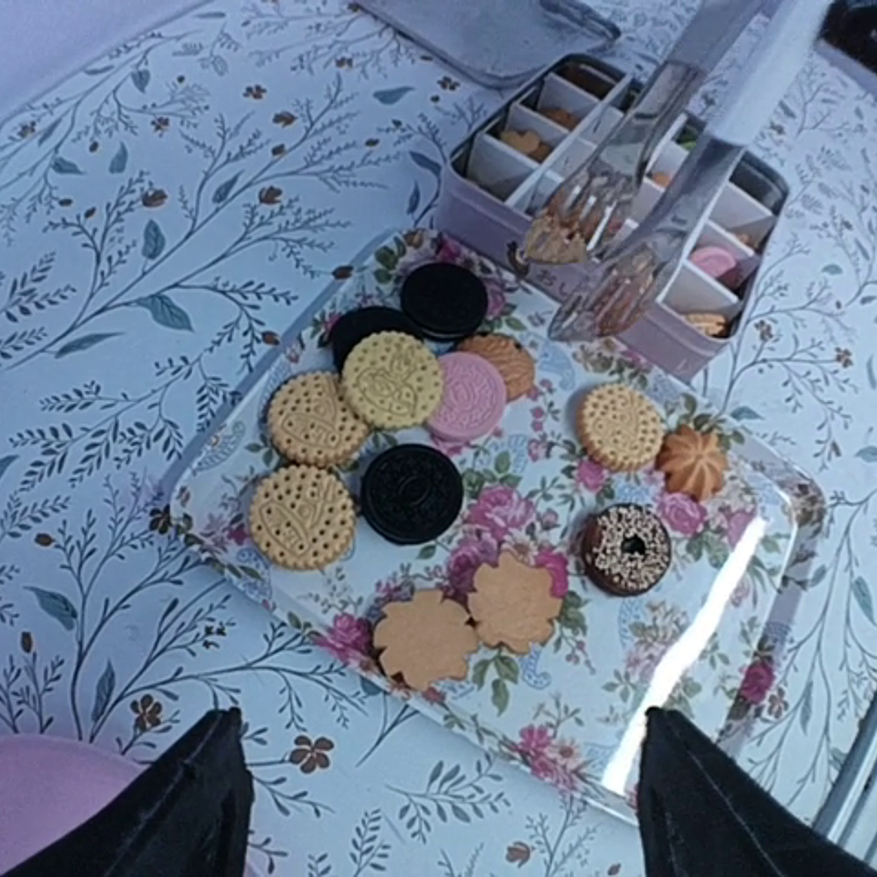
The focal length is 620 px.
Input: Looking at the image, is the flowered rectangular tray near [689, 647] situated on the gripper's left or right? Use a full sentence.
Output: The flowered rectangular tray near [689, 647] is positioned to the gripper's right.
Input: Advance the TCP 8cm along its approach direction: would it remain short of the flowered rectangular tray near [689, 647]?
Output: Yep
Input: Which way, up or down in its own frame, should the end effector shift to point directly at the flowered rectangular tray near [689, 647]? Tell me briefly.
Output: It's down.
